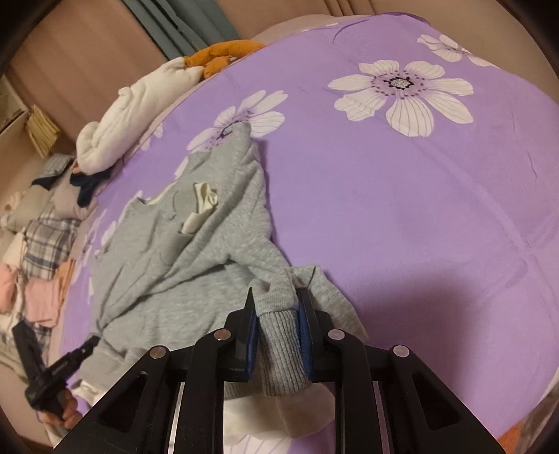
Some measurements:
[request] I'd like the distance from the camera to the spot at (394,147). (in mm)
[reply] 163 millimeters
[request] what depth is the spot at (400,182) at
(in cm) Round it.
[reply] 15 centimeters
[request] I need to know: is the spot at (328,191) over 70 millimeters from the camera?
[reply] Yes
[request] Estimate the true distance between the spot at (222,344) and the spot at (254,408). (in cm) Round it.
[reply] 7 centimeters
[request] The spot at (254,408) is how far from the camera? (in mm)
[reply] 103 millimeters
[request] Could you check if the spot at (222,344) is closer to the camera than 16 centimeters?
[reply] Yes
